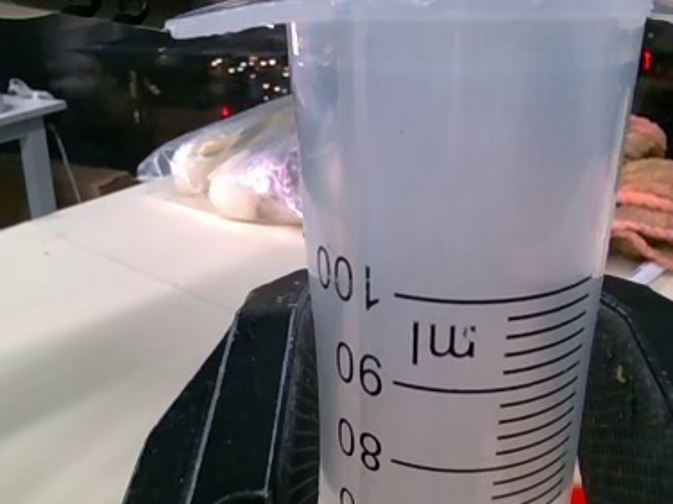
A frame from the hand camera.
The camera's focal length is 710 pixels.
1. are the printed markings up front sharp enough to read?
yes, the black markings are clear and easy to read.
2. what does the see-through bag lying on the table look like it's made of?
clear plastic
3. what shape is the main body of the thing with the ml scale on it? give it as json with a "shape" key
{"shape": "cylinder"}
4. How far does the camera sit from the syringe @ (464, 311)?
The syringe @ (464, 311) sits about 7.0 cm away.
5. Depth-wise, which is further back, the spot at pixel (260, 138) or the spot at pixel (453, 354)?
The spot at pixel (260, 138), by depth.
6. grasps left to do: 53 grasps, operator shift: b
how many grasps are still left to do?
53 grasps
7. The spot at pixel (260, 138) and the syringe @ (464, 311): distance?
Close to 57.8 cm.
